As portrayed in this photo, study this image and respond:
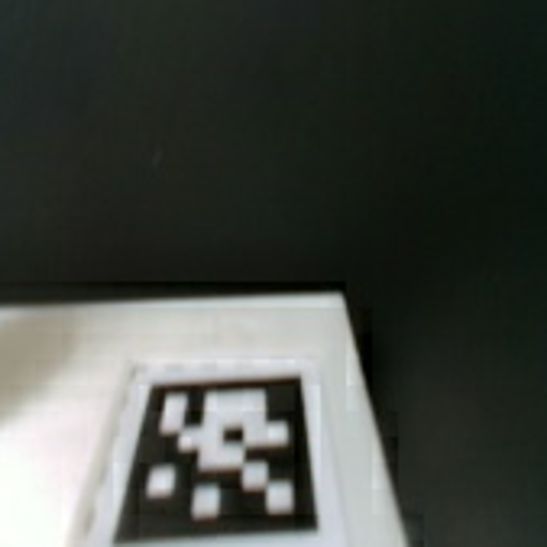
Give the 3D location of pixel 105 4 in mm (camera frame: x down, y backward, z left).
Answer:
(-25, -84, 27)

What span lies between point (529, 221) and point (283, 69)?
0.147ft

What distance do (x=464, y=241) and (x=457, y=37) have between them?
0.02 m

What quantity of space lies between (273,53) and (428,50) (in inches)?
1.00

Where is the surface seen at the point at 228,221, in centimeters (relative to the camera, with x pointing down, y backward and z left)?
(-0.5, -9.0, 0.8)

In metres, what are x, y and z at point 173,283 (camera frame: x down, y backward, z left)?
(0.001, -0.092, 0.018)

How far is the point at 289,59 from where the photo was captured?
0.09m

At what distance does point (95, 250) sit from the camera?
9.1 cm

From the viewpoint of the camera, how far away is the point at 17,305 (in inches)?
3.67

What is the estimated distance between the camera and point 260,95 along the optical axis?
0.281 ft

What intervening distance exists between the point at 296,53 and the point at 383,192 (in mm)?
20

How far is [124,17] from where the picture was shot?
84 mm

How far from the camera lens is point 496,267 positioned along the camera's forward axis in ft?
0.29

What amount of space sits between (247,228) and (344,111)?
0.066 ft

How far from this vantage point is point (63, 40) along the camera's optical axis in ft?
0.28

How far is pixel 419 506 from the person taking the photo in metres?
0.10

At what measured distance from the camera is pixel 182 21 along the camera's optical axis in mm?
84

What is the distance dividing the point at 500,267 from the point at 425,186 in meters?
0.02
